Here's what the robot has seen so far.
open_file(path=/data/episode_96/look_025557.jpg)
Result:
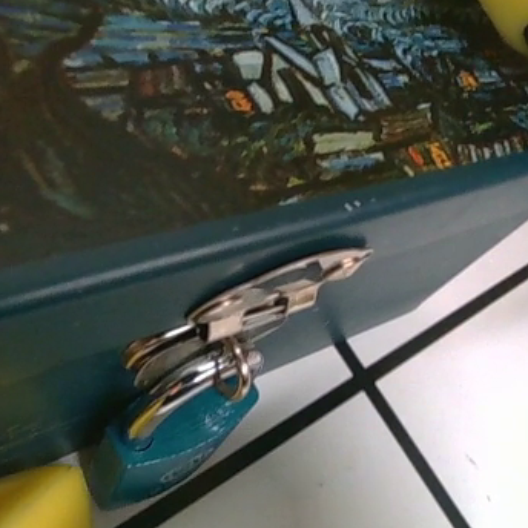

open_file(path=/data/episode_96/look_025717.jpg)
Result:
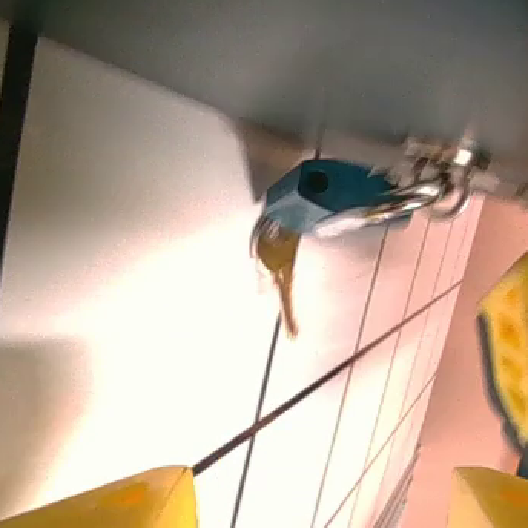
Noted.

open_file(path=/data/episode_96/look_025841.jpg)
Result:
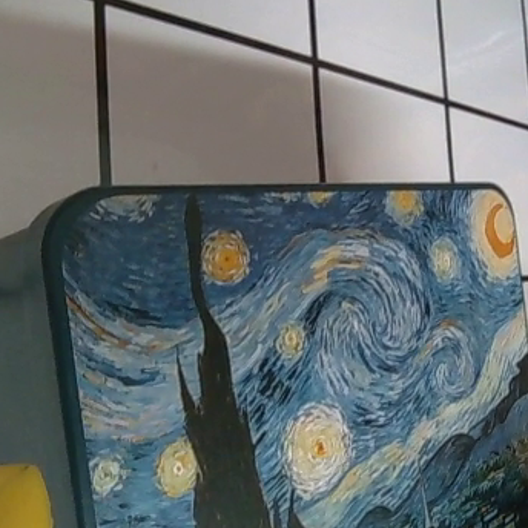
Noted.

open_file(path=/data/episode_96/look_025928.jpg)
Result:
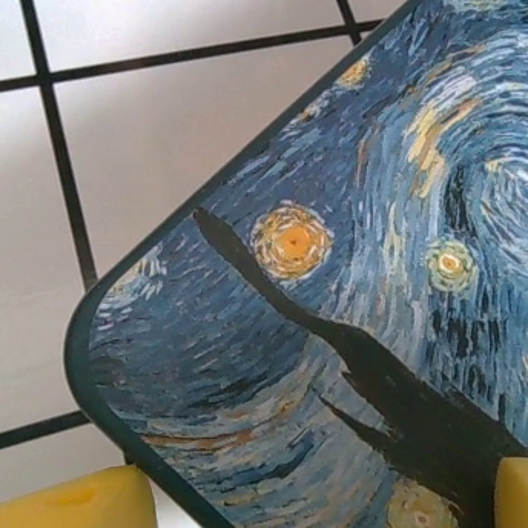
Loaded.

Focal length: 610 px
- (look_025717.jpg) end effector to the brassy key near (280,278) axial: 74 millimeters
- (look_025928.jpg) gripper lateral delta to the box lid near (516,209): 34 millimeters to the right
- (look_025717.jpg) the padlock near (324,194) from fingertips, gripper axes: 1 millimeter to the right / 32 millimeters up / 50 millimeters forward
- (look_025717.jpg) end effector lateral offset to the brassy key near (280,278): 11 millimeters to the left
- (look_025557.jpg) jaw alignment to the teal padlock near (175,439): 22 millimeters to the left / 10 millimeters up
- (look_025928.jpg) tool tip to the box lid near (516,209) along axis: 32 millimeters
